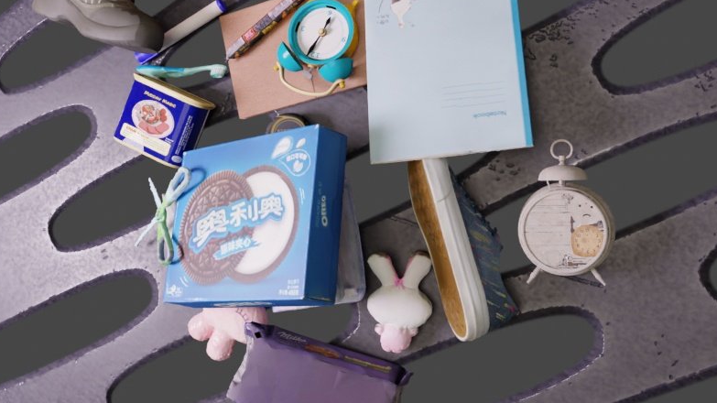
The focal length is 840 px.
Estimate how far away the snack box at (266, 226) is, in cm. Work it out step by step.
Edge pixels: (174, 215), (342, 215)
Actual size: about 19.7 cm
Apparent size = 342 - 174 = 168 px
Depth = focal length * actual size / apparent size = 840 * 19.7 / 168 = 98.5 cm
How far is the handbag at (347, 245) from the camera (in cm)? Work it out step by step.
Edge pixels: (347, 180), (271, 311)
Actual size: about 18.4 cm
Apparent size = sqrt((347 - 271)^2 + (311 - 180)^2) = 151 px
Depth = focal length * actual size / apparent size = 840 * 18.4 / 151 = 102.4 cm
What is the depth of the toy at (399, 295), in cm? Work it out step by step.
Edge pixels: (388, 255), (391, 353)
Actual size: about 11.5 cm
Apparent size = sqrt((391 - 388)^2 + (353 - 255)^2) = 98 px
Depth = focal length * actual size / apparent size = 840 * 11.5 / 98 = 98.6 cm
